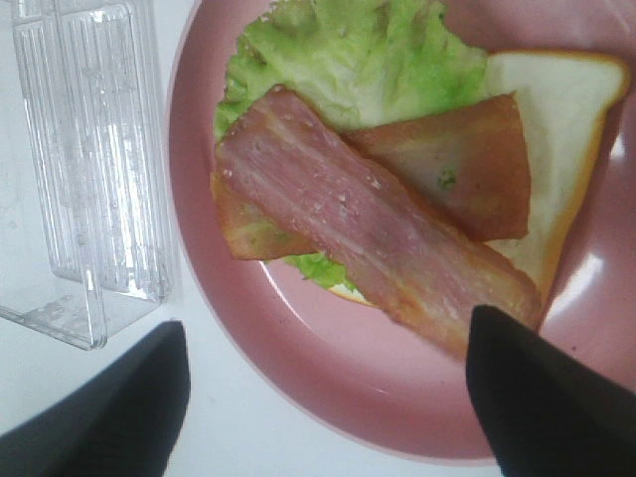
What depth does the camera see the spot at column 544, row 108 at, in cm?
14.7 centimeters

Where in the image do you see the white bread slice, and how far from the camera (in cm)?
column 556, row 110, 14.5 centimeters

